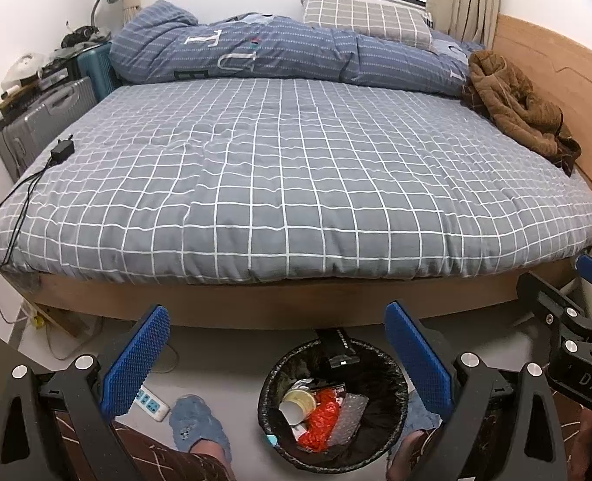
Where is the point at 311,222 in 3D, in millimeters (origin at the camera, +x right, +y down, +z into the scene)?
(21, -24, 362)

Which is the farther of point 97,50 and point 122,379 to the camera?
point 97,50

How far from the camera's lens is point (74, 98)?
26.53 inches

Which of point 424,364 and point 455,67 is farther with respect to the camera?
point 455,67

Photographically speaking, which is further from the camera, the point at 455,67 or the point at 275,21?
the point at 455,67

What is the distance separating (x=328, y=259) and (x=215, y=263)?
15.2cm

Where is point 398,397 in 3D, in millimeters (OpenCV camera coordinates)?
(205, 307, 435)

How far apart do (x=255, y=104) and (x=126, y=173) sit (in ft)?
1.40

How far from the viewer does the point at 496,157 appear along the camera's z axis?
0.57 metres

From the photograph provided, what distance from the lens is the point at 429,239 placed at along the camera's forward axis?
0.37 meters

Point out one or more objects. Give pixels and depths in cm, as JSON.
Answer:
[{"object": "black charger", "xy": [63, 150], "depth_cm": 45.4}, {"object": "pale floor", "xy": [235, 366], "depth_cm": 70.6}, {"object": "grey checked bed", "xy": [278, 174], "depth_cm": 43.3}, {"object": "black bag", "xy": [333, 405], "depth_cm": 53.8}]

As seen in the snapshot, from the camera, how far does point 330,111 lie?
26.33 inches

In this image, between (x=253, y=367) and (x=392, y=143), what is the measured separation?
68.8 cm

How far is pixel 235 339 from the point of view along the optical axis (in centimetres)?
76.2

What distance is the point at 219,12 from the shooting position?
0.99m

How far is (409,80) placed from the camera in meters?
0.91

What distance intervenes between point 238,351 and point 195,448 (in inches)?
12.83

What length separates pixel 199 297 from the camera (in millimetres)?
428
